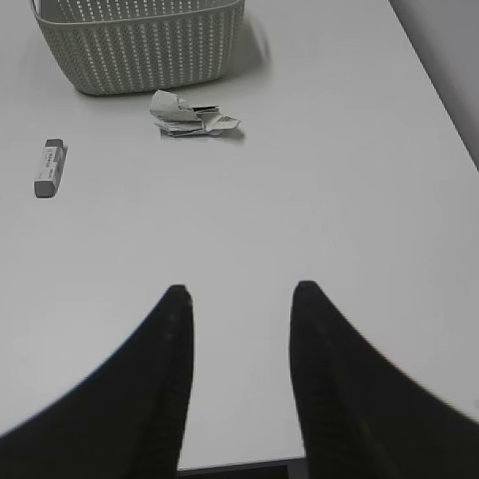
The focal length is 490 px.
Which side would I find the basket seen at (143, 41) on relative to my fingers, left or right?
Left.
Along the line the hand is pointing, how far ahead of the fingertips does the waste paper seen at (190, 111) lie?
381 millimetres.
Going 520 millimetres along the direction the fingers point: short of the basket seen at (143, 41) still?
No.
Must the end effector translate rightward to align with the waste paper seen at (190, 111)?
No.
